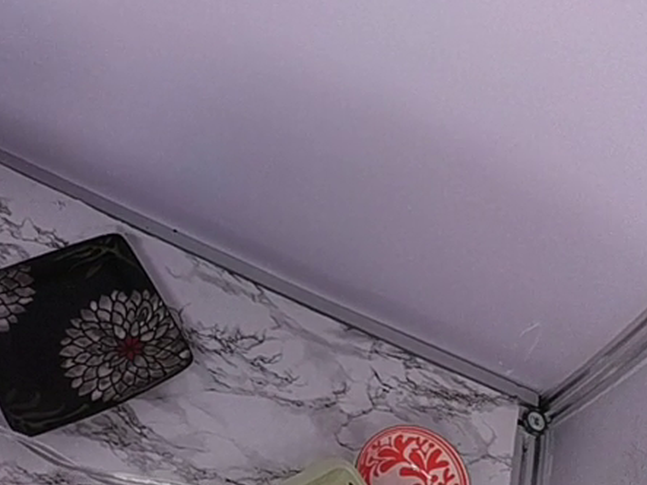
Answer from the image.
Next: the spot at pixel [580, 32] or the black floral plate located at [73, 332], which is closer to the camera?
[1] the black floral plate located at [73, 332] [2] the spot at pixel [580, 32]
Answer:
2
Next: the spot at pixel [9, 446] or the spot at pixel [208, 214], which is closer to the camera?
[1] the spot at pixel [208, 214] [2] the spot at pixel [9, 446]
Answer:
2
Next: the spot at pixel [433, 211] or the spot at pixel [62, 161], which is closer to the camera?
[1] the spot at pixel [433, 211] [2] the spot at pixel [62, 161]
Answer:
1
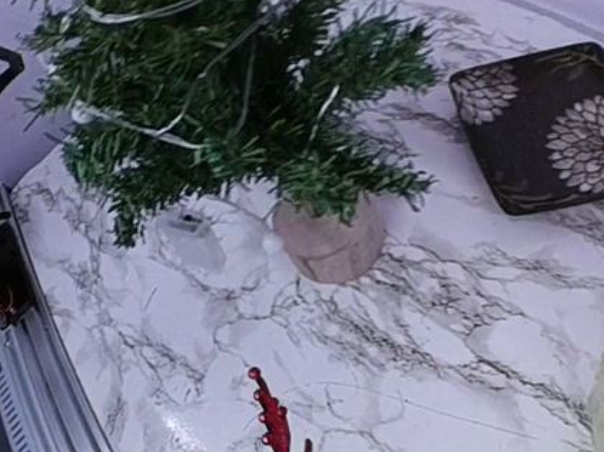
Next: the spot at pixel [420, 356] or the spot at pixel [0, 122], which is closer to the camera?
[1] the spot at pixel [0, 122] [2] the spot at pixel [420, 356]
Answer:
2
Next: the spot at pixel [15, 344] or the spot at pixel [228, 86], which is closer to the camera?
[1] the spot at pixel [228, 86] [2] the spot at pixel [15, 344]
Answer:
1
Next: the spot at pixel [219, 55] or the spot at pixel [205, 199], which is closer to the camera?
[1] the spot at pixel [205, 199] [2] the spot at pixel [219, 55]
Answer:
2
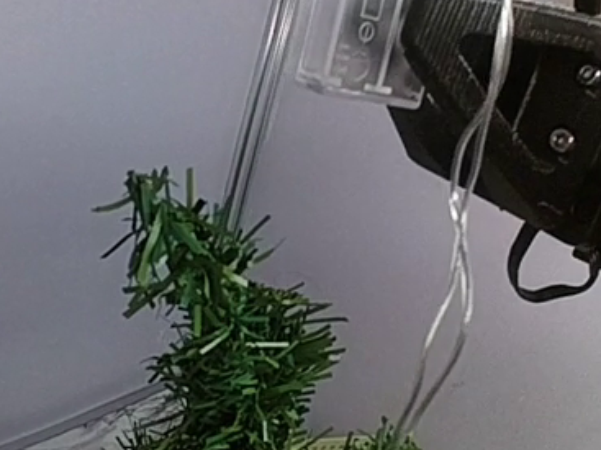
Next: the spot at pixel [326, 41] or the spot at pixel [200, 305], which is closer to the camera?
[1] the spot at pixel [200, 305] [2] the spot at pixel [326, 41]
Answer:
2
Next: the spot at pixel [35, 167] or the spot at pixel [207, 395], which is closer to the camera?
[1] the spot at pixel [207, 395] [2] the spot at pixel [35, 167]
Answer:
1
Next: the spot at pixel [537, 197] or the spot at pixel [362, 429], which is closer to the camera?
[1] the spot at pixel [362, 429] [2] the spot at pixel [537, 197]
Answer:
2
